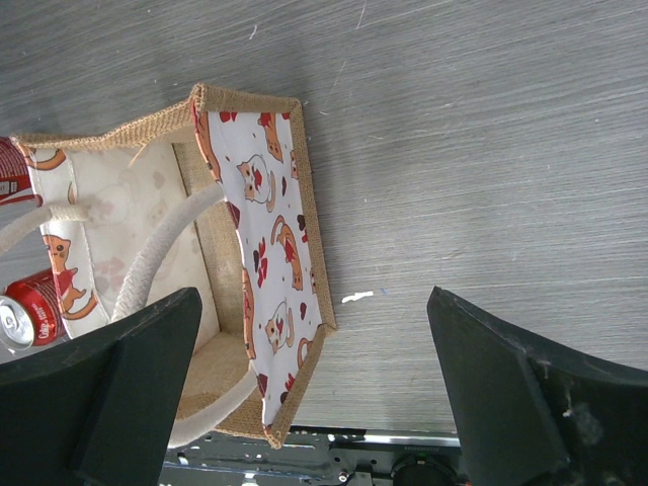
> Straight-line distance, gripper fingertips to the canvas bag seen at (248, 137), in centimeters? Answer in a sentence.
The straight-line distance between the gripper tips and the canvas bag seen at (248, 137) is 14.6 cm.
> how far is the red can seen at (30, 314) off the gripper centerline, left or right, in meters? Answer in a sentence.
Seen from the wrist camera, the red can seen at (30, 314) is offset from the fingertips by 0.248 m to the left.
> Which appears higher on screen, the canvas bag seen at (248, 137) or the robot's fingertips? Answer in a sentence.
In the image, the canvas bag seen at (248, 137) appears higher than the robot's fingertips.
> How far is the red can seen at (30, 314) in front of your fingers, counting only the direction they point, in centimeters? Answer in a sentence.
Counting only the direction the gripper points, the red can seen at (30, 314) is ahead of the jaw tips by 9.2 cm.
